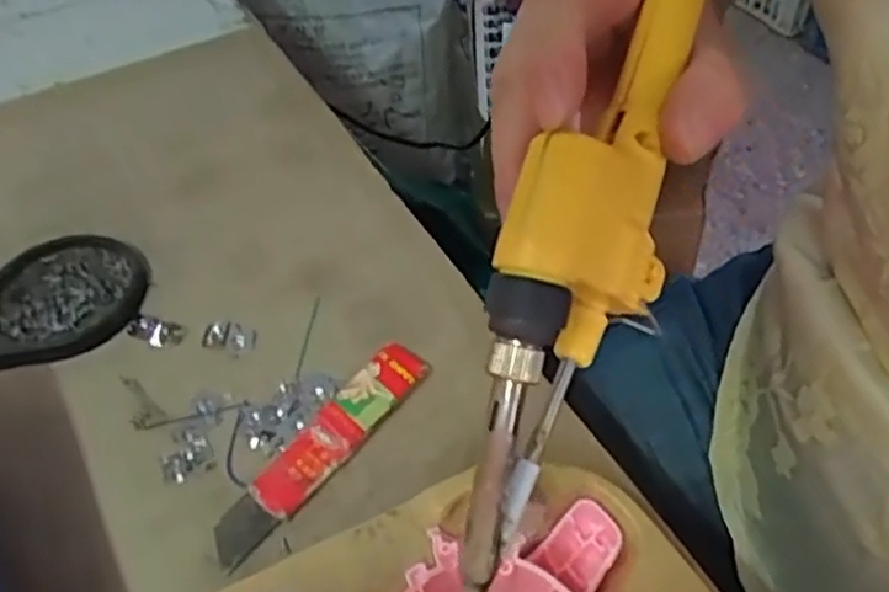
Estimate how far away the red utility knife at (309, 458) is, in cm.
31.4
